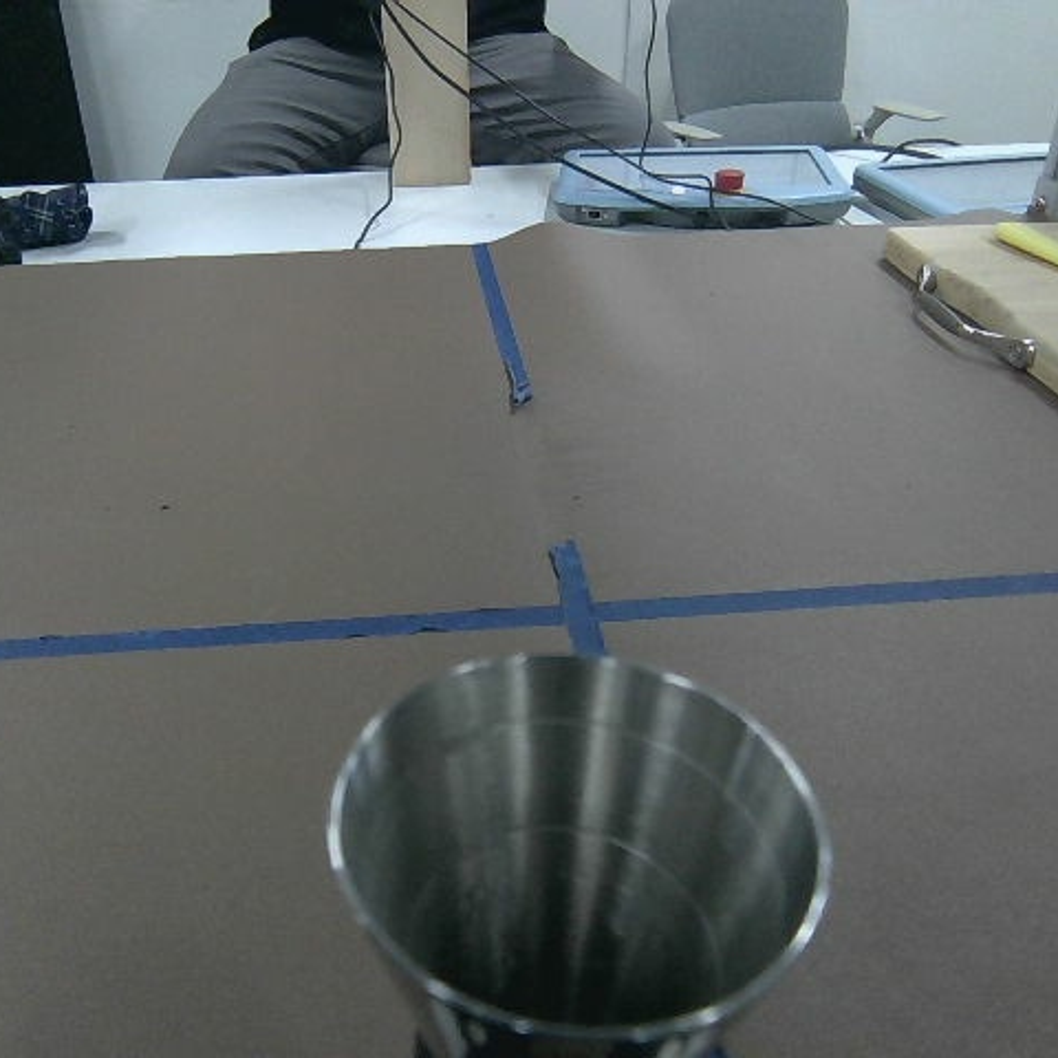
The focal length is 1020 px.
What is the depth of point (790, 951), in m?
0.13
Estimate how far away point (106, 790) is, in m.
0.27
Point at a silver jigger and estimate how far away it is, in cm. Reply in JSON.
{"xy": [583, 854], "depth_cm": 17.7}
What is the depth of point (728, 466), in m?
0.41
